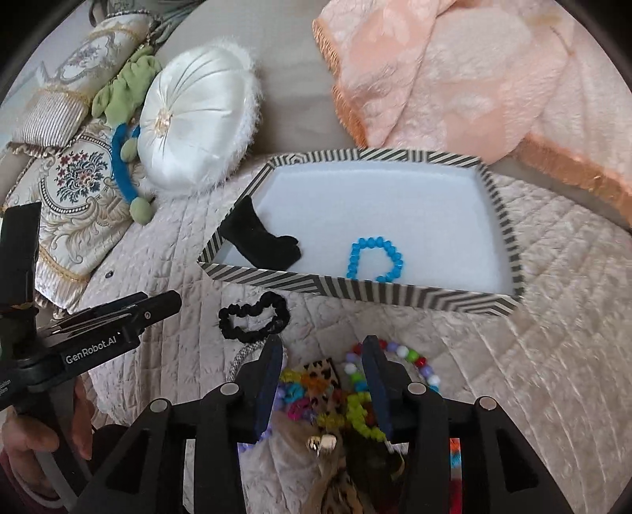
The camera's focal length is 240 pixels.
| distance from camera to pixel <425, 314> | 20 centimeters. |
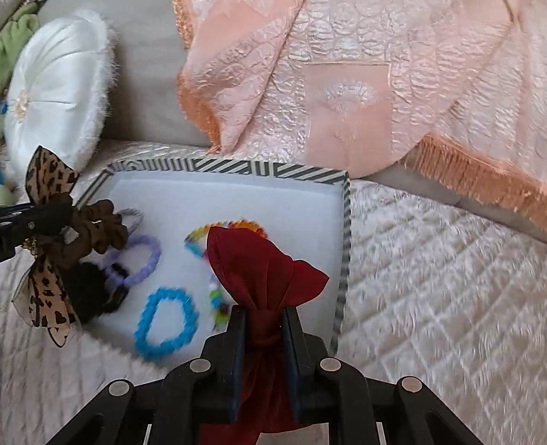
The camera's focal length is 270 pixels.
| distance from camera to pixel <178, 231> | 27 centimeters. |
